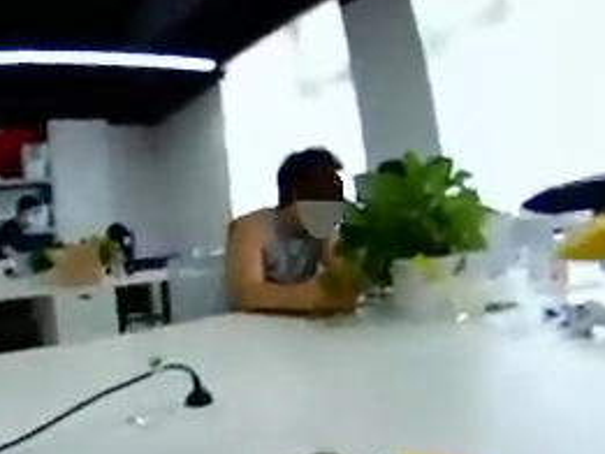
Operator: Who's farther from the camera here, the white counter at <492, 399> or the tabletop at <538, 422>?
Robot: white counter
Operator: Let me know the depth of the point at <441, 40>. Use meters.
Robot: 2.748
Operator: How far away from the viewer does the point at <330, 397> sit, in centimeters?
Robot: 60.5
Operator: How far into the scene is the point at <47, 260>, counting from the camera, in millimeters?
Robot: 2919
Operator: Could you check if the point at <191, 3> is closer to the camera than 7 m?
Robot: Yes
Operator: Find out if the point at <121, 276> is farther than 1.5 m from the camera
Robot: Yes
